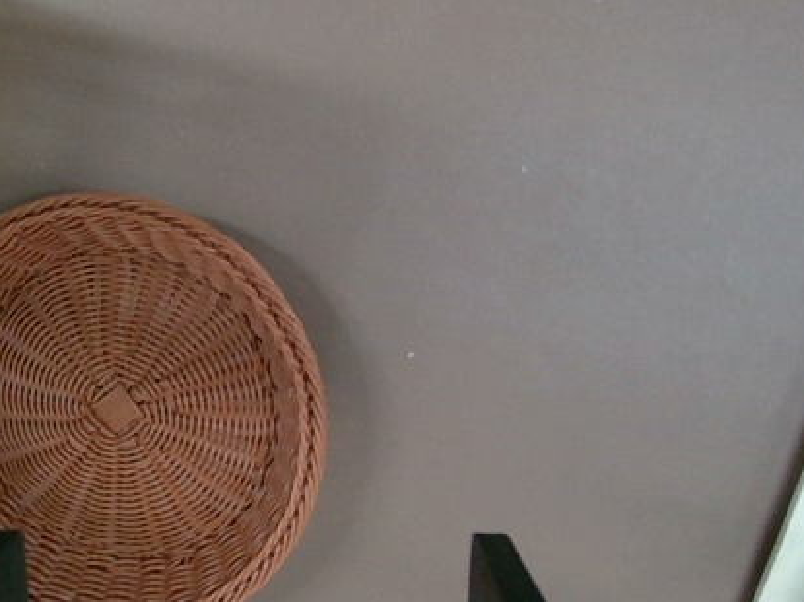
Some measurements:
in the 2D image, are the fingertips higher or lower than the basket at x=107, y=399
lower
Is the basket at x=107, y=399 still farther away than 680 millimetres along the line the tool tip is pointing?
no
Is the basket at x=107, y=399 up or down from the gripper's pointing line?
down
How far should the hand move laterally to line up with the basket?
left by 125 millimetres
